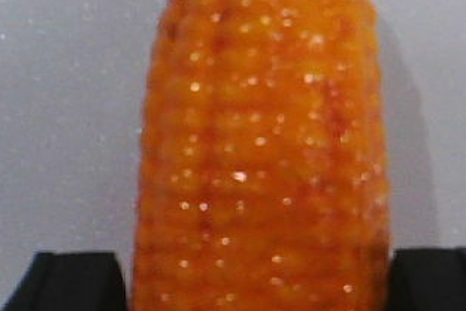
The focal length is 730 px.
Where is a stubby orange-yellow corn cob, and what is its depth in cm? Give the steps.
Pixel: (259, 275)
Edge pixels: (141, 177), (387, 184)
Apparent span = sqrt((387 - 141)^2 + (184 - 177)^2) = 246 px
True span ≈ 3.7 cm
Distance from the camera = focal length * true span / apparent span = 730 * 3.7 / 246 = 11.0 cm
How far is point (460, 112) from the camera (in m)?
0.14
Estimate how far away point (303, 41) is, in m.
0.10
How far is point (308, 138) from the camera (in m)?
0.10
